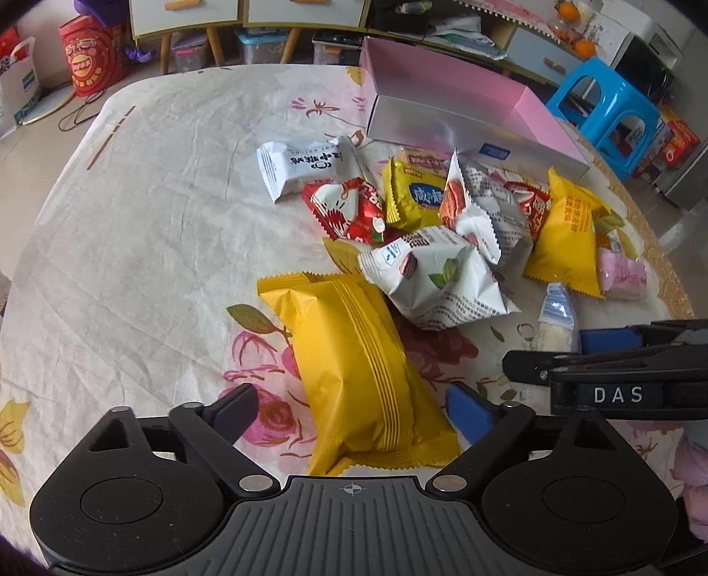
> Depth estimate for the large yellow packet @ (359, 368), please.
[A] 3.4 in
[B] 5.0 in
[B] 5.0 in
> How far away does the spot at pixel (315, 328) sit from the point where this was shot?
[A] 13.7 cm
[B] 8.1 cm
[A] 13.7 cm
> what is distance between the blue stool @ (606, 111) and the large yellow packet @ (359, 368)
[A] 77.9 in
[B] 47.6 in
[B] 47.6 in
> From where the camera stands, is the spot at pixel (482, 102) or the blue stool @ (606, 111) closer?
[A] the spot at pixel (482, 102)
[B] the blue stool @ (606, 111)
[A] the spot at pixel (482, 102)
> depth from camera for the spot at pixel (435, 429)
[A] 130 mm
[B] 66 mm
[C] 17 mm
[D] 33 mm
[A] 130 mm
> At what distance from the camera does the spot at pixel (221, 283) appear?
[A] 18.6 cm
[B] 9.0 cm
[A] 18.6 cm
